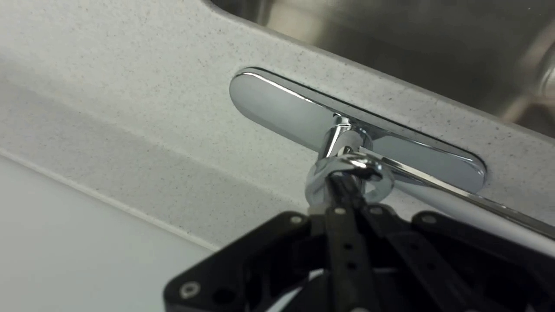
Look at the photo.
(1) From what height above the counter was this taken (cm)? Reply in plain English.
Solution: The lens's height over the counter is 25.5 centimetres.
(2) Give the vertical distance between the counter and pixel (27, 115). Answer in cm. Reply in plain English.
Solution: Measured up from the counter, pixel (27, 115) is at 4.4 centimetres.
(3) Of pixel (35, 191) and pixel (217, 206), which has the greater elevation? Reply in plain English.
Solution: The one that's higher is pixel (35, 191).
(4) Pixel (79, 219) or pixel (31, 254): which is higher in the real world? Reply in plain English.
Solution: The one that's higher is pixel (31, 254).
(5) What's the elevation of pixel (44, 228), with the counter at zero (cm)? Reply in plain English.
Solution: Measured up from the counter, pixel (44, 228) is at 15.2 centimetres.
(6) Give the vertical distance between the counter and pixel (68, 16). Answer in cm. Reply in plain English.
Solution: Pixel (68, 16) is 0.0 centimetres above the counter.
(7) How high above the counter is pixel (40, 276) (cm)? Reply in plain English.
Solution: Relative to the counter, the height of pixel (40, 276) is 19.2 centimetres.
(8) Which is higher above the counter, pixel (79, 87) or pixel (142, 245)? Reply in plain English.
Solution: Of pixel (79, 87) and pixel (142, 245), pixel (142, 245) is higher.
